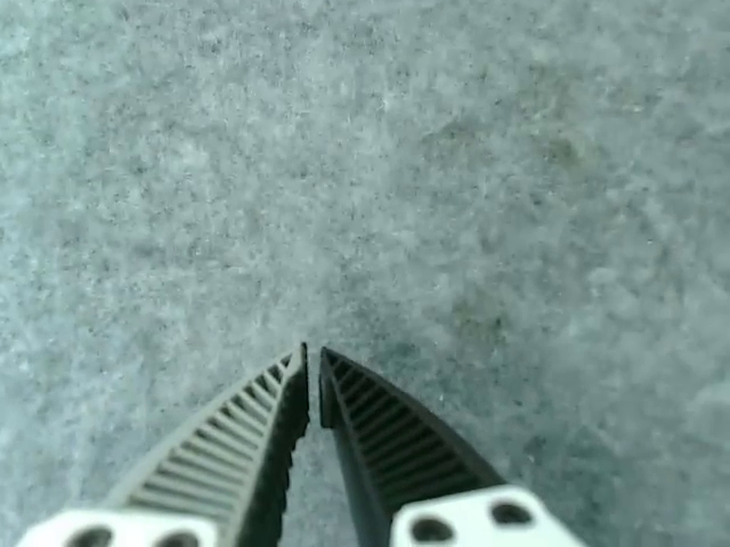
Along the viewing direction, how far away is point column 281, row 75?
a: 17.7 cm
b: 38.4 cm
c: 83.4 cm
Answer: a
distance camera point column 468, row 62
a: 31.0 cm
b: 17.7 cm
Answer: b
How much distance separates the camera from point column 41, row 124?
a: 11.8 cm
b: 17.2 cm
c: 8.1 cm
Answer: b
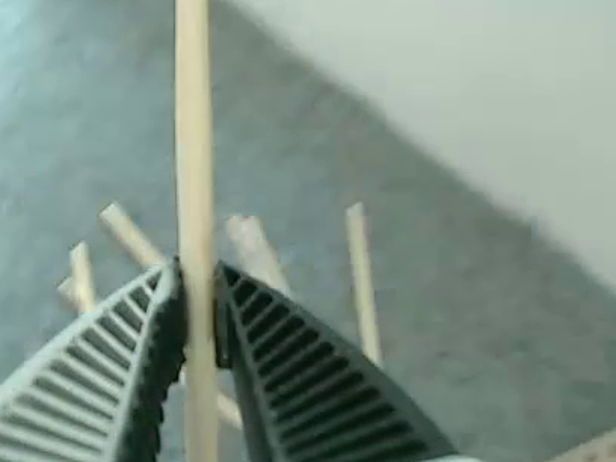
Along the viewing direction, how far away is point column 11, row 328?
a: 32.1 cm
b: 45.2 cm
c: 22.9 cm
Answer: a
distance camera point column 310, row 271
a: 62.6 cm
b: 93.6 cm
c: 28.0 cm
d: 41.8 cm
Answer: d
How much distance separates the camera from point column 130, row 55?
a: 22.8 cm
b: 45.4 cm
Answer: b
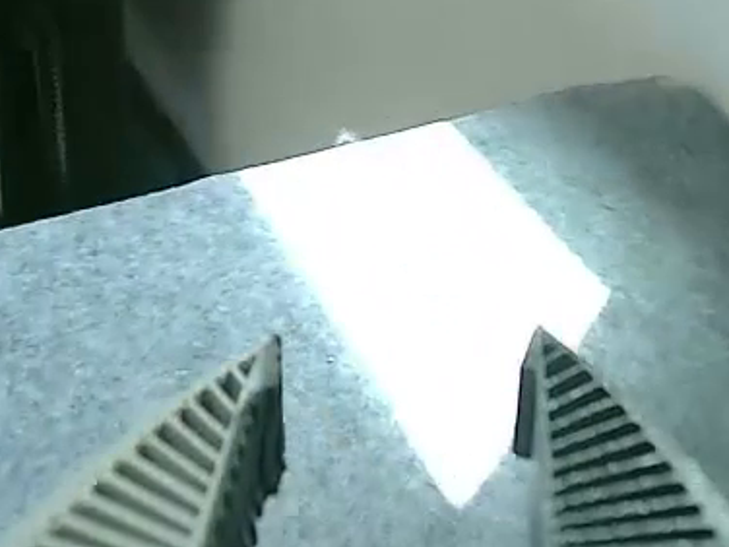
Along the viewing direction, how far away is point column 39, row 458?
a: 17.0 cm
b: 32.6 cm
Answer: b
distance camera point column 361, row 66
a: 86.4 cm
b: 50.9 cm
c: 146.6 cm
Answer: a
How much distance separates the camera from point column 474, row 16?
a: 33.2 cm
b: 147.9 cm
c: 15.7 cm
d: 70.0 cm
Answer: d
